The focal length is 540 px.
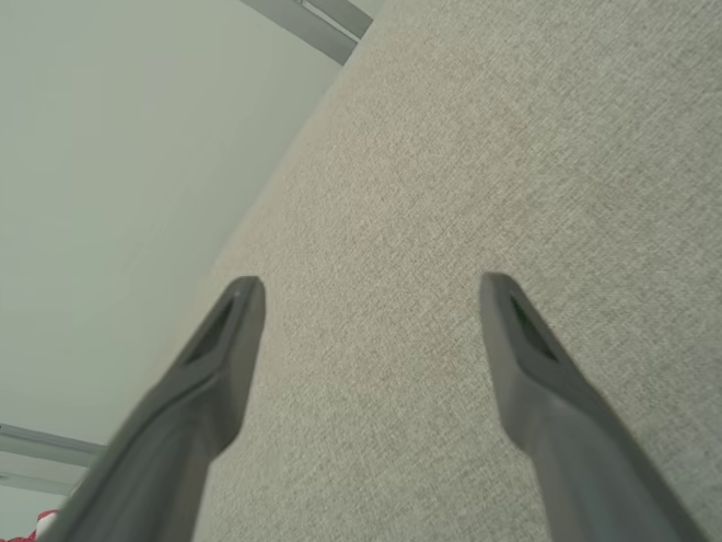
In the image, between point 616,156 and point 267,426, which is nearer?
point 616,156

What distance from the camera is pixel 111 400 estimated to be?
42.96 inches

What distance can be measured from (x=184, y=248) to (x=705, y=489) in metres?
0.854

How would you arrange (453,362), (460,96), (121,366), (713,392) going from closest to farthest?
(713,392), (453,362), (460,96), (121,366)

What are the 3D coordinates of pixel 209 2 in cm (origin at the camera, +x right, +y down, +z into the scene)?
(-19.5, -34.6, 67.4)

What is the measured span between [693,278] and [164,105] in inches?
29.11

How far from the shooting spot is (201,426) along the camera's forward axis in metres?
0.079

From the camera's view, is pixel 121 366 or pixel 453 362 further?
pixel 121 366

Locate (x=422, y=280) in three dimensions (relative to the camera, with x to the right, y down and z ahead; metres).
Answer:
(0.026, 0.004, 0.230)

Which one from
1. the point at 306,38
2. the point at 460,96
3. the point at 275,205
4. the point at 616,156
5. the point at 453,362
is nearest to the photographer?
the point at 616,156

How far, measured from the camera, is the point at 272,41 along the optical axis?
2.344 feet

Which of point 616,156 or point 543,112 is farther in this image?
point 543,112

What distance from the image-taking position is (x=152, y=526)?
0.211 ft

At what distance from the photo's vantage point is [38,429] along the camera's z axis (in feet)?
3.626

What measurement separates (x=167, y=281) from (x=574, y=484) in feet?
3.063

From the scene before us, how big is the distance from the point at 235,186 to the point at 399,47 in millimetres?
545

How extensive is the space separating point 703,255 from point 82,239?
2.925ft

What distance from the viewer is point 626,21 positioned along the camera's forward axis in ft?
0.618

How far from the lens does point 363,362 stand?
24.5cm

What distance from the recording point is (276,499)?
0.883 ft

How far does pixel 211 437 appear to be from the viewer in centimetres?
8.2

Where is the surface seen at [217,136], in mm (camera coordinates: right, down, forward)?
(-211, -198, 782)

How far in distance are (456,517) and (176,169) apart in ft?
2.407
